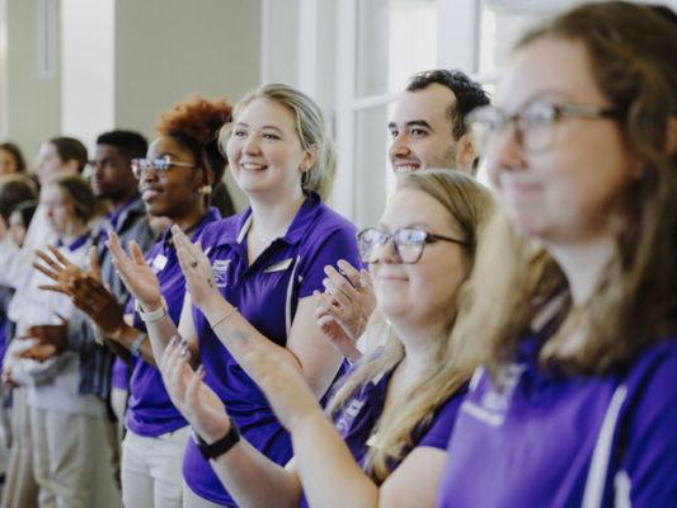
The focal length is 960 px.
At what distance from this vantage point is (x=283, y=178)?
7.57 ft

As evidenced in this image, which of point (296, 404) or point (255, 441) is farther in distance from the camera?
point (255, 441)

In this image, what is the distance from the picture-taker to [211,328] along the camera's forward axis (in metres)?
2.24

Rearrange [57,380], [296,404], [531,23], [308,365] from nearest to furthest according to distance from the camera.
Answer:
[531,23] → [296,404] → [308,365] → [57,380]

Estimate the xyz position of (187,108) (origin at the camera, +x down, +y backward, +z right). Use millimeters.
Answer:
(-444, -2936, -462)

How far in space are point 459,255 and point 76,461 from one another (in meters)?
2.52

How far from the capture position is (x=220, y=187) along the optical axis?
3.14 m

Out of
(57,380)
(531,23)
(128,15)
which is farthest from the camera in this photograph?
(128,15)

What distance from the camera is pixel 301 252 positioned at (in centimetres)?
217

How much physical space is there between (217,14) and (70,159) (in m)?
0.99

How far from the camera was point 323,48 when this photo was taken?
4125mm

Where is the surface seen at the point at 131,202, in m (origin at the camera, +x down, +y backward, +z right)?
(-0.19, -3.54, -0.76)

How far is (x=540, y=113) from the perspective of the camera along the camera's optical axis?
0.91 meters

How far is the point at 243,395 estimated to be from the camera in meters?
2.16

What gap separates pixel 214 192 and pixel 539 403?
2.22 meters

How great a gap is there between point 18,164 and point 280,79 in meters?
2.32

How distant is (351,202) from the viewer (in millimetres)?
3937

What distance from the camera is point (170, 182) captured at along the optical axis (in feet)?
9.39

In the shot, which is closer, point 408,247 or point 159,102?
point 408,247

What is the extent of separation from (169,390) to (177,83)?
3.13m

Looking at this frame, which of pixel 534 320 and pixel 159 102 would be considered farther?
pixel 159 102

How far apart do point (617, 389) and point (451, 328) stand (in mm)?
553

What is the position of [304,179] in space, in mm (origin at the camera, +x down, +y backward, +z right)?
(-185, -2397, -86)
